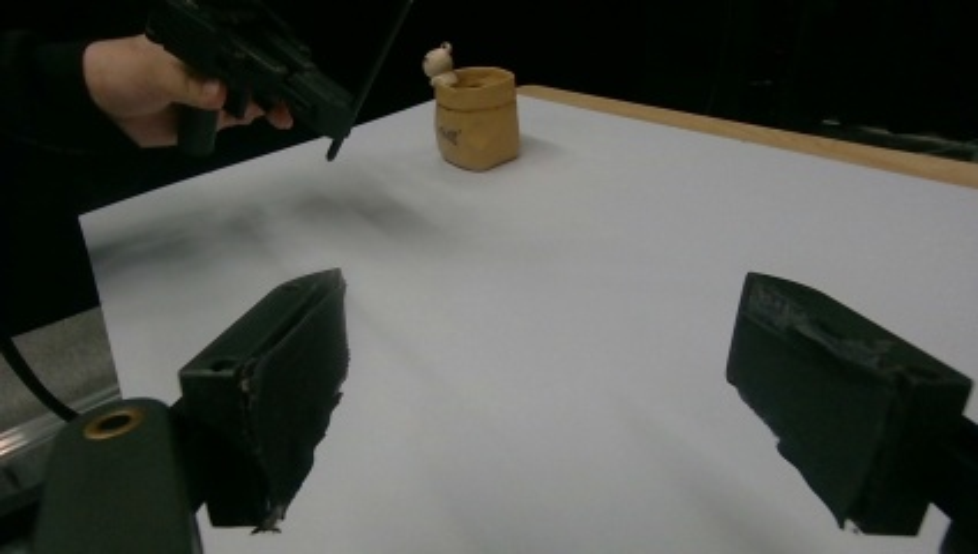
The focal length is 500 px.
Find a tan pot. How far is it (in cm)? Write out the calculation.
Position in the image: (476, 114)
Opposite edges: (434, 113), (514, 100)
Size in the image = √((514 - 434)² + (113 - 100)²) = 81 px
Physical size ≈ 7.4 cm
Depth = focal length × physical size / size in the image = 500 × 7.4 / 81 = 45.7 cm
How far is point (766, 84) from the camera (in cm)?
149.5
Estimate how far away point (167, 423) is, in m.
0.063
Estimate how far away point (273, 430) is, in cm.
7.2
